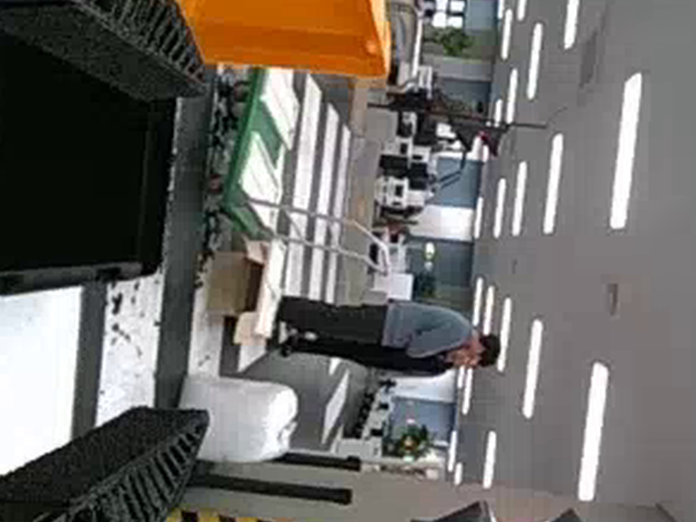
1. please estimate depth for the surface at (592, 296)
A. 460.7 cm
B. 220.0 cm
A
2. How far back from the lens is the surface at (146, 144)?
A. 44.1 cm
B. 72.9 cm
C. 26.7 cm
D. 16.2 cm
A
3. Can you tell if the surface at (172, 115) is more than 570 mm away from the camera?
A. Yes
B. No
B
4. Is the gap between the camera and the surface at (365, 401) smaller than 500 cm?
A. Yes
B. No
B
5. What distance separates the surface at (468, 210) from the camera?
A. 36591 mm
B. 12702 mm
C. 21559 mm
B
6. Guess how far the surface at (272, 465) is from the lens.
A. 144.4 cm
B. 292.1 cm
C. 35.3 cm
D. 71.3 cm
B
